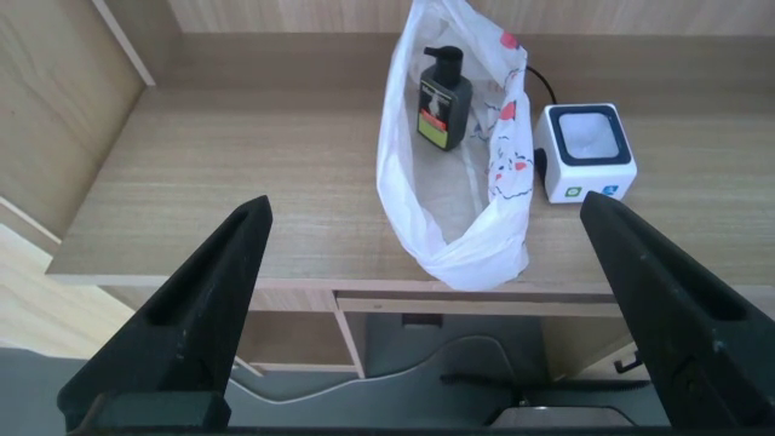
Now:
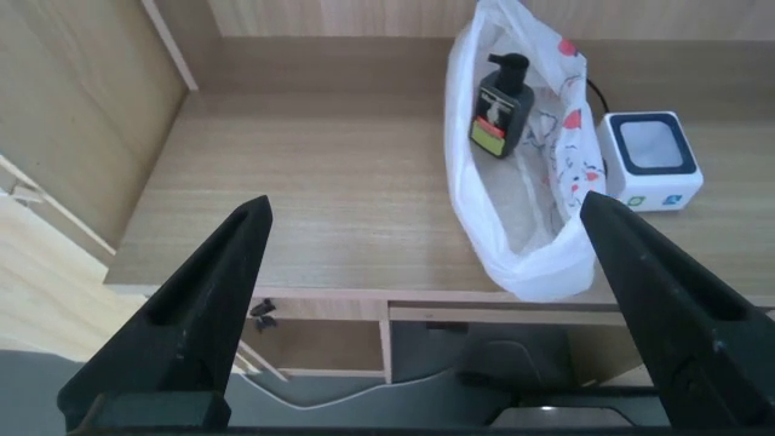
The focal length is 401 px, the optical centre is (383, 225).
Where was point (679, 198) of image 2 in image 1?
[616, 188]
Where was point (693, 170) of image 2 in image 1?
[628, 160]
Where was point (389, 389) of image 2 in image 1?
[363, 384]
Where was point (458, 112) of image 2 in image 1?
[386, 103]
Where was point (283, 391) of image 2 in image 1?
[258, 386]
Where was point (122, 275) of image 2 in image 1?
[66, 265]
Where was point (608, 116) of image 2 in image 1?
[548, 108]
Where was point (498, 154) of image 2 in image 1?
[443, 146]
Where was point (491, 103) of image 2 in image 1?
[431, 96]
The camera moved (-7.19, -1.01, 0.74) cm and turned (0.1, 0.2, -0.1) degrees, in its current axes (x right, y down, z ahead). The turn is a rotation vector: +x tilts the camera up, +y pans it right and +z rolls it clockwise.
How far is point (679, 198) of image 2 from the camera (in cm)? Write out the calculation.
Match in image 1: (616, 188)
Lens distortion: small
With the camera's turn undone = (616, 188) rotated by (-0.1, -0.2, 0.1) degrees = (614, 189)
Shift in x = 614 - 679 = -65 px
Pixels from centre = 614 - 383 = 231 px
Depth = (focal length * move right - pixels from centre * move ahead) / shift = (401 * (-7.19) - 231 * 0.74) / (-65) = (-2883.19 - 170.94) / (-65) = -3054.13 / (-65) = 47.0 cm
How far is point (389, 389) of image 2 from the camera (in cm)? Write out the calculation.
Match in image 1: (363, 384)
Lens distortion: small
With the camera's turn undone = (363, 384) rotated by (-0.1, -0.2, 0.1) degrees = (361, 385)
Shift in x = 361 - 389 = -28 px
Pixels from centre = 361 - 383 = -22 px
Depth = (focal length * move right - pixels from centre * move ahead) / shift = (401 * (-7.19) - (-22) * 0.74) / (-28) = (-2883.19 - (-16.28)) / (-28) = -2866.91 / (-28) = 102.4 cm
